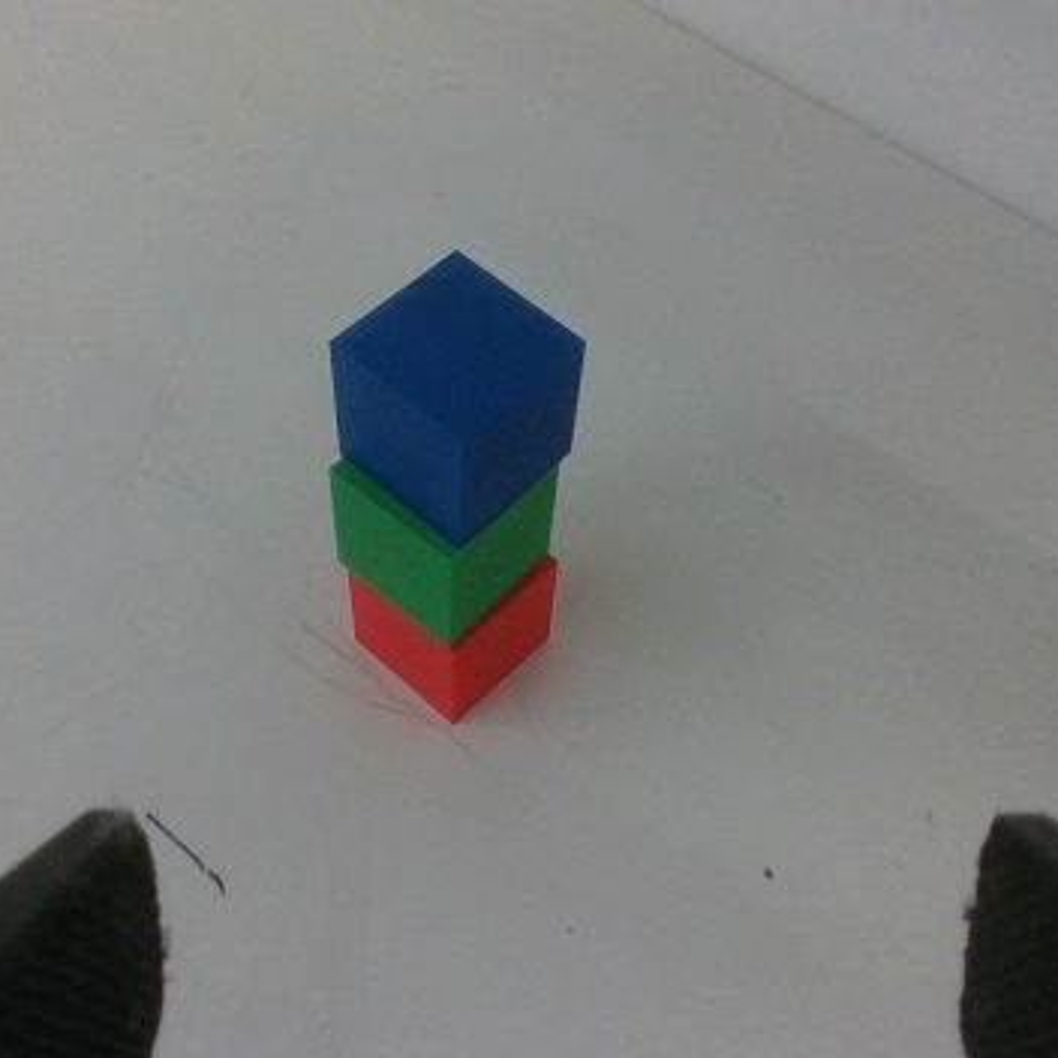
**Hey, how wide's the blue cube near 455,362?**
69 millimeters

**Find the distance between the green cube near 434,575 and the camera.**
408 millimeters

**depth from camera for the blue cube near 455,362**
365 millimeters

